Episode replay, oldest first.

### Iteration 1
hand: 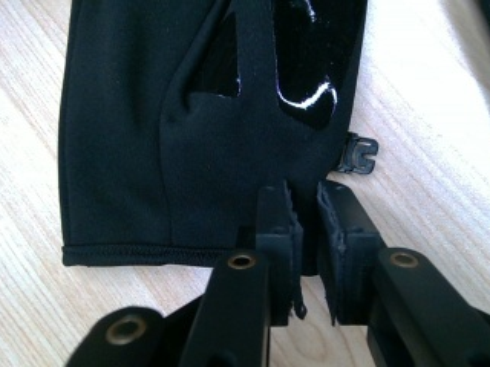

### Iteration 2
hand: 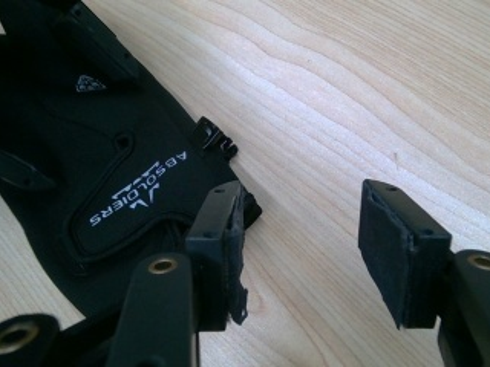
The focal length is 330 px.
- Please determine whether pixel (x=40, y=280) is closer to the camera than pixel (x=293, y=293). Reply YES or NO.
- NO
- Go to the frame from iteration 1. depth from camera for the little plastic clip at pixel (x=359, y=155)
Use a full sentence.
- From where the picture was taken, the little plastic clip at pixel (x=359, y=155) is about 9.8 centimeters away.
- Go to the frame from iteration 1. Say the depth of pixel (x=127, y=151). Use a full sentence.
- Along the camera's viewing axis, pixel (x=127, y=151) is 9.2 centimeters out.
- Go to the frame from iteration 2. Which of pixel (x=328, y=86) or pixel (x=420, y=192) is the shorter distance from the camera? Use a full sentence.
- From the camera's viewpoint, the closer of pixel (x=328, y=86) and pixel (x=420, y=192) is pixel (x=420, y=192).
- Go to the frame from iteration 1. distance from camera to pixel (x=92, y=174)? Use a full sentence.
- The camera's distance to pixel (x=92, y=174) comes out to 9.5 centimeters.
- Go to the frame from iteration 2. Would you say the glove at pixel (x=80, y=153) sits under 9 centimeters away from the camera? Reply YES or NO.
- NO
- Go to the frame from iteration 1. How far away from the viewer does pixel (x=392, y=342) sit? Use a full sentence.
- The camera's distance to pixel (x=392, y=342) comes out to 6.4 centimeters.
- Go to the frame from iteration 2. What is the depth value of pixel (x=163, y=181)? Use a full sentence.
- The camera sees pixel (x=163, y=181) at a depth of 16.6 centimeters.
